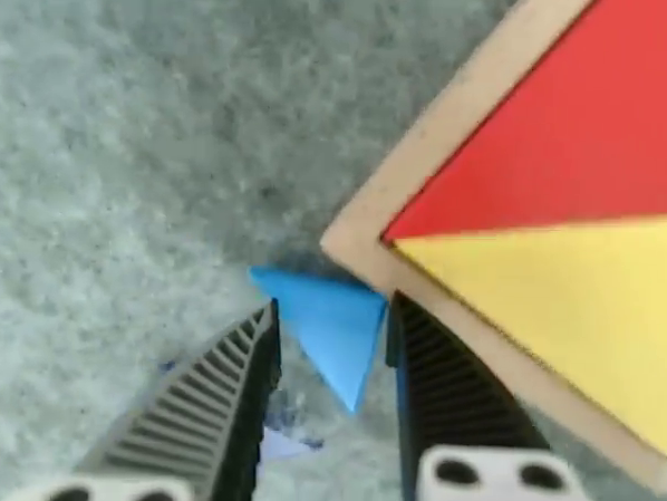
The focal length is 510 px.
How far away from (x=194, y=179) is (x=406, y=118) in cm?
5.3

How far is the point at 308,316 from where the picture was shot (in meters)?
0.120

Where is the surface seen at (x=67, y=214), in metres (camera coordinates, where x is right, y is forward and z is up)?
(-0.067, 0.126, 0.009)

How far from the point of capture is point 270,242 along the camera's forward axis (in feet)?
0.418

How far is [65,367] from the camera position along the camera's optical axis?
0.140m

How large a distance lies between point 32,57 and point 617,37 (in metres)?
0.124

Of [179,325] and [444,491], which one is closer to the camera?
[444,491]

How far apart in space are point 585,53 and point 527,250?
4.1cm

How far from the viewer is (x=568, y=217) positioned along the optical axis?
111 mm

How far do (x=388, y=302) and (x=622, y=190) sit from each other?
5.6 cm

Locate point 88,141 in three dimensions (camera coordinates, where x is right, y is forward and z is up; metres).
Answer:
(-0.058, 0.120, 0.026)

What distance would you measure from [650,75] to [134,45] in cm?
10.8

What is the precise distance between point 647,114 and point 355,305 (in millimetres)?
72

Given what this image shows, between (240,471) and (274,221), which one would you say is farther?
(274,221)

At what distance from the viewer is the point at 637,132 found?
0.341ft

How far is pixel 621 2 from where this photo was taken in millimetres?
96

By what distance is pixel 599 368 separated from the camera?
125 millimetres

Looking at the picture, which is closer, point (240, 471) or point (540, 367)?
point (240, 471)

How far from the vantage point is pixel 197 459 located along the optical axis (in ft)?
0.258

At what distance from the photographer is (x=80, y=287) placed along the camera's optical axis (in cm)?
13.2

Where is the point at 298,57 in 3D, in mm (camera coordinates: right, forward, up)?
(-8, 113, 43)
